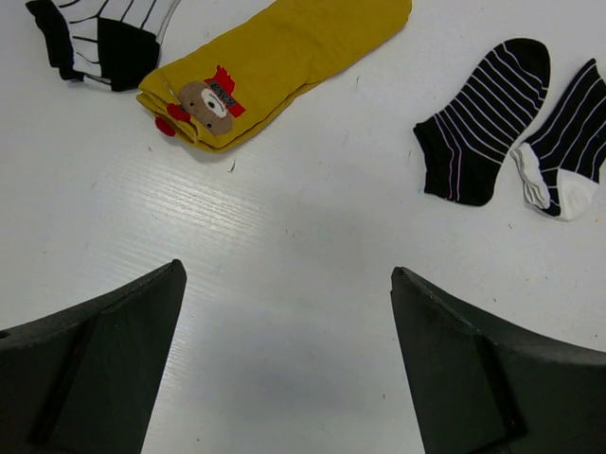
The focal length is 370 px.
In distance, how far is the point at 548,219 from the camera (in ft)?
1.240

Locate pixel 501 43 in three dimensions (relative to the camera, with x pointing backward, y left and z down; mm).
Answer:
(-380, -207, -194)

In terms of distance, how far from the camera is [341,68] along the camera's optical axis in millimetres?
343

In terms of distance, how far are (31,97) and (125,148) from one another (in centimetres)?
8.2

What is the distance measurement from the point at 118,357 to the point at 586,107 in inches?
19.12

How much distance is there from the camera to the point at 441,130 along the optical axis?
35.7 centimetres

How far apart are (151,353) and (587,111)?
0.474m

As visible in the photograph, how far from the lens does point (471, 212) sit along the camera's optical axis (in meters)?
0.361

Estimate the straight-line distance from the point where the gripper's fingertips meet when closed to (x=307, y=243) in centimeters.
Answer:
17.8

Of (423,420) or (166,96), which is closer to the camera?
(423,420)

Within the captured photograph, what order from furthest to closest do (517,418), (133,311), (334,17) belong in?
(334,17), (133,311), (517,418)

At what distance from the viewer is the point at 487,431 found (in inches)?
2.90

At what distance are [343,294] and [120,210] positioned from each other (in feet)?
0.657

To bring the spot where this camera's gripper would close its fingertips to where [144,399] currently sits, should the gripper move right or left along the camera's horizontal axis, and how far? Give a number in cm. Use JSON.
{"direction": "left", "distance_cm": 4.3}

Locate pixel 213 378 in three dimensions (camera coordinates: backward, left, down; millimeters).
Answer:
(-302, 72, 122)

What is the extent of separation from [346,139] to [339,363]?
0.202 m

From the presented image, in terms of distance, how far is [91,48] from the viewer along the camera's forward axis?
293 millimetres

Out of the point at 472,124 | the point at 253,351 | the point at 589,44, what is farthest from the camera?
the point at 589,44

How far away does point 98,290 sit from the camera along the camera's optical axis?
291 millimetres

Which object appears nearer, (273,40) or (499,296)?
(273,40)

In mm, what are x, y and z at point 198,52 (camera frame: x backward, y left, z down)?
(-314, 88, -151)

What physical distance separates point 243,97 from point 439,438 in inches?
11.40

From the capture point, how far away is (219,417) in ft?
0.985

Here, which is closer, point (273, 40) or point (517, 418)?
point (517, 418)

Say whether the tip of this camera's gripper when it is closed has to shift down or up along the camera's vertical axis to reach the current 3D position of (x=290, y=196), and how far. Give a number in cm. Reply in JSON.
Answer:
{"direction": "up", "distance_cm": 4.7}

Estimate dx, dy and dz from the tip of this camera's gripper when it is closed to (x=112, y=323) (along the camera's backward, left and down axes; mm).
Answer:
(55, 43, 7)

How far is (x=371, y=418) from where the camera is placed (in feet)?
1.062
